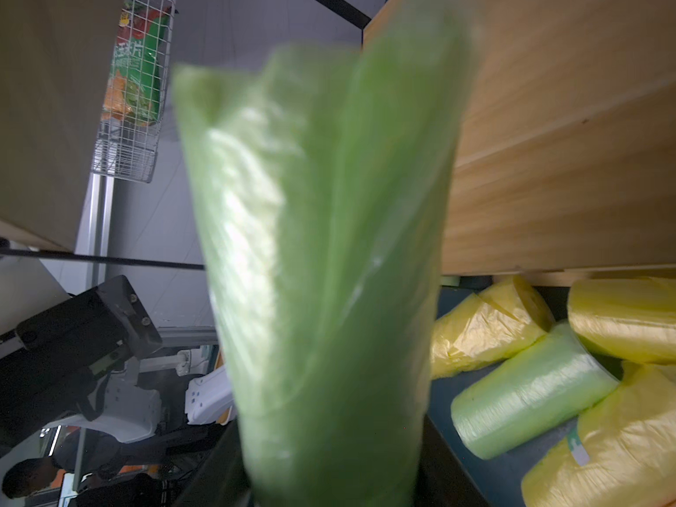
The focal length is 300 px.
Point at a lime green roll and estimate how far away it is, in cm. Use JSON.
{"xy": [552, 381], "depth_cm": 21.7}
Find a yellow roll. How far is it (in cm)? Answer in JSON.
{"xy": [669, 321], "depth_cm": 17.2}
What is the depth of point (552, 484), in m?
0.202
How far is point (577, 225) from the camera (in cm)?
11.1
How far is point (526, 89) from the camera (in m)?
0.133
